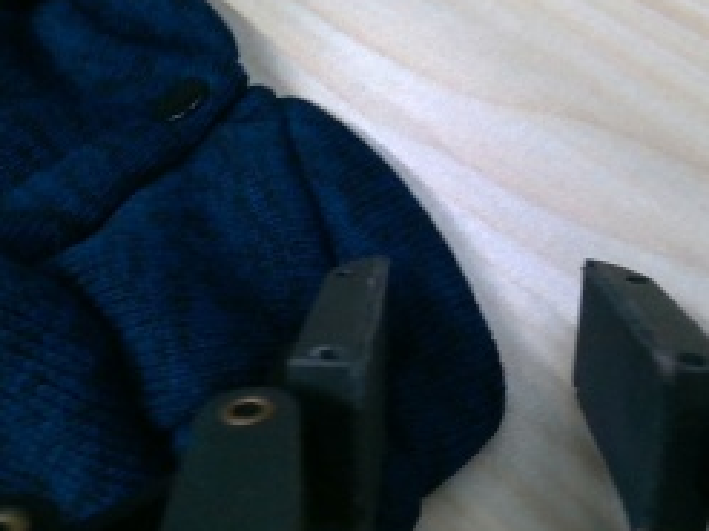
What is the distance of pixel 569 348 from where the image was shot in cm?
11.3

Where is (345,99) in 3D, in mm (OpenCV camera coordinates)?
(-2, -38, 144)

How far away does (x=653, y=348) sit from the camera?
68 mm

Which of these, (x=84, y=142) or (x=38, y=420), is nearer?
(x=38, y=420)

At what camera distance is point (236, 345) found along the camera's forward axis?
0.092 meters

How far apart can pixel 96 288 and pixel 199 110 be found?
0.147ft

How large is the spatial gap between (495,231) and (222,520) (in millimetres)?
88

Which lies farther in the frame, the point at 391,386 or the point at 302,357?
the point at 391,386

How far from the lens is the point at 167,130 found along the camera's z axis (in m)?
0.122

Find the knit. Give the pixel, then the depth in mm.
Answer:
[30, 233], 106 mm

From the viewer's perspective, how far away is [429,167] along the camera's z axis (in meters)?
0.133

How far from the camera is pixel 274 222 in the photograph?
10.4 cm

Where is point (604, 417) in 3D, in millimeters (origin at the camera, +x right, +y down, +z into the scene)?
(34, 21, 83)

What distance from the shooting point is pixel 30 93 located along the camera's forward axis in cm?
13.0

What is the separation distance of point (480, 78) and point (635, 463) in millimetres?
93

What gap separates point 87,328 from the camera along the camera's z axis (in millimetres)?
94

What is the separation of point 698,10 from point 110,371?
0.140 metres

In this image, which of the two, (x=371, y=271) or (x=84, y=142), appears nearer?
(x=371, y=271)
